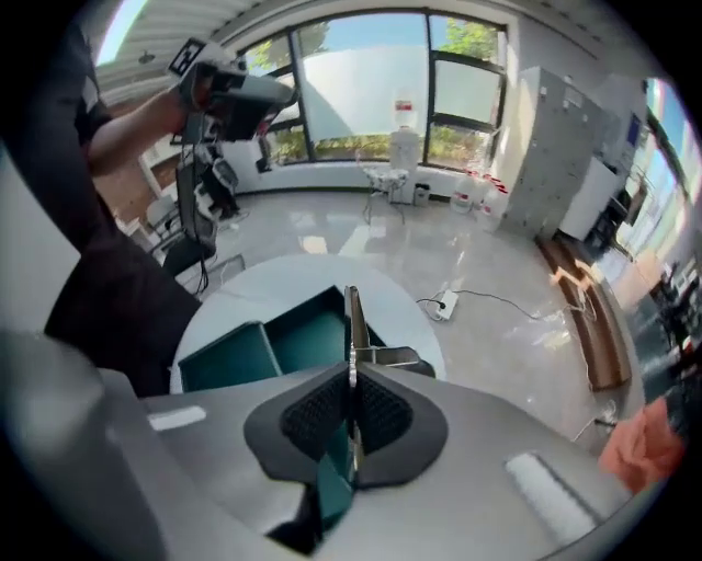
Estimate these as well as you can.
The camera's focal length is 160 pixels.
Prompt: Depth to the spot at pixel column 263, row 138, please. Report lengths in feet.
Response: ~6.8 ft.

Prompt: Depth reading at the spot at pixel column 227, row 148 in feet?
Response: ~7.0 ft.

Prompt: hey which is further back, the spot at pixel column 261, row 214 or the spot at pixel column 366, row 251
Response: The spot at pixel column 261, row 214.

